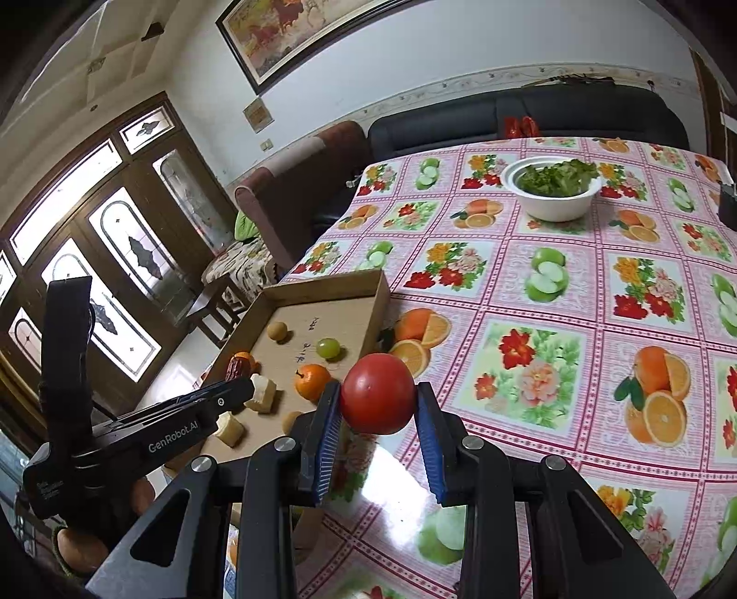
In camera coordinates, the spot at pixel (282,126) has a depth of 1.94 m.
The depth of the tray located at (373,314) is 0.28 m.
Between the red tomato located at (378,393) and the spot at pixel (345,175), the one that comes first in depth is the red tomato located at (378,393).
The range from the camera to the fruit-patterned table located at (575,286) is 0.24 m.
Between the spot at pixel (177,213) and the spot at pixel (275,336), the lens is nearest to the spot at pixel (275,336).
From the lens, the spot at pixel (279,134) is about 2.02 m away.
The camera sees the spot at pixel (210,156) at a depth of 2.57 m.
